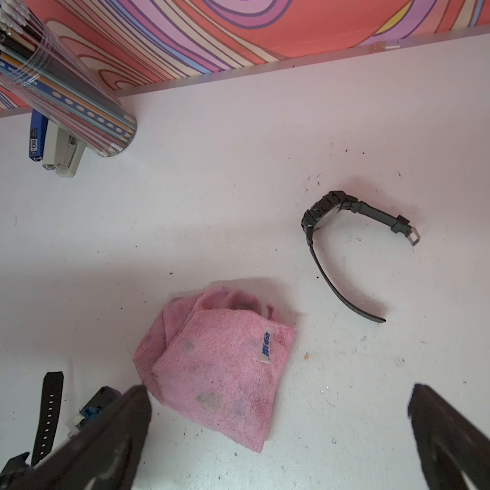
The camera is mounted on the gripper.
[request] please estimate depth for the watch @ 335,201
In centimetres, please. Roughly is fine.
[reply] approximately 30 centimetres
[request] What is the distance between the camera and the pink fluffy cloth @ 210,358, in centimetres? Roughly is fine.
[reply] approximately 29 centimetres
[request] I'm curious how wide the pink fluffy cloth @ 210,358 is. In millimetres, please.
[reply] approximately 167 millimetres
